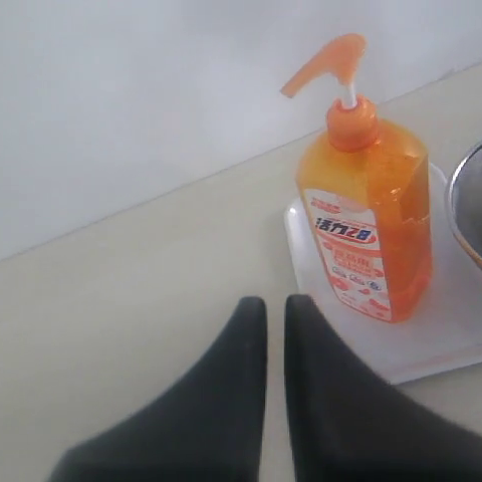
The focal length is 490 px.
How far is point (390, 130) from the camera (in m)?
0.369
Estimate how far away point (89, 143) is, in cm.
61.3
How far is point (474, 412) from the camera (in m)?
0.423
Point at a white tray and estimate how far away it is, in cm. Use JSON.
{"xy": [467, 321], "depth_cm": 47.7}
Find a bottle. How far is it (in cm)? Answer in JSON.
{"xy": [362, 176], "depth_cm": 35.2}
